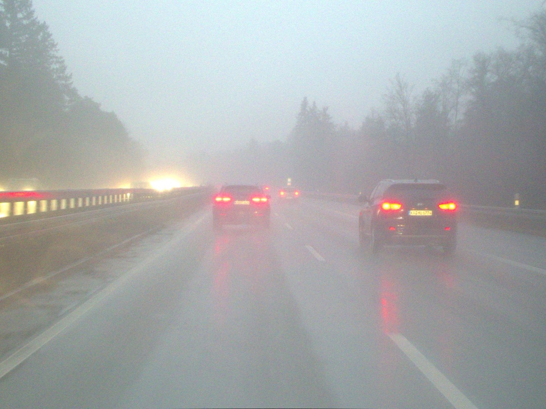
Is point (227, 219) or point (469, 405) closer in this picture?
point (469, 405)

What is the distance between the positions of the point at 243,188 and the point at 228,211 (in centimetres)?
85

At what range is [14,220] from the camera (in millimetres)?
20199

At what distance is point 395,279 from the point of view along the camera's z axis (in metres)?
24.5

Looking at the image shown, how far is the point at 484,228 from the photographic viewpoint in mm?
24373

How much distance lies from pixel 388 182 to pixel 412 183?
1.65 ft

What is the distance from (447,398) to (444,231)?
16.2 metres

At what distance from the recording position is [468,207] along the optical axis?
24.6m

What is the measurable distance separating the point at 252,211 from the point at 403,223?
41.3 ft

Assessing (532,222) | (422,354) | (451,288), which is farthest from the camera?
(532,222)

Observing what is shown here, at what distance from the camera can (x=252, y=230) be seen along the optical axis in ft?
120

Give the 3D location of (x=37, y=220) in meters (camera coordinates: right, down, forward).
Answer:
(-4.52, 0.30, 22.37)

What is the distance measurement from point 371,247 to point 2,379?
51.9ft

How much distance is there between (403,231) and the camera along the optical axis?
961 inches

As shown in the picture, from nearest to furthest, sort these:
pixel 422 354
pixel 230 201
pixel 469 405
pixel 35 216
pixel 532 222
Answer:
pixel 469 405 → pixel 422 354 → pixel 35 216 → pixel 230 201 → pixel 532 222

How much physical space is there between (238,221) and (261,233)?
0.81 metres

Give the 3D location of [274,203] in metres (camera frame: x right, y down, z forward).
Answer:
(0.04, -0.02, 36.53)

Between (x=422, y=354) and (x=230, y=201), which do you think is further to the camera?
(x=230, y=201)

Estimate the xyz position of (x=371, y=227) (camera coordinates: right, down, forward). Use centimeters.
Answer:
(206, 47, 2452)

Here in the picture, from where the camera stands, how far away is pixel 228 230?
3641cm

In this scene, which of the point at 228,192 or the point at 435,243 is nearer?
the point at 435,243

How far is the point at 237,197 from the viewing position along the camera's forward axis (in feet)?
120

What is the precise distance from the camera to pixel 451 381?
9.25 metres
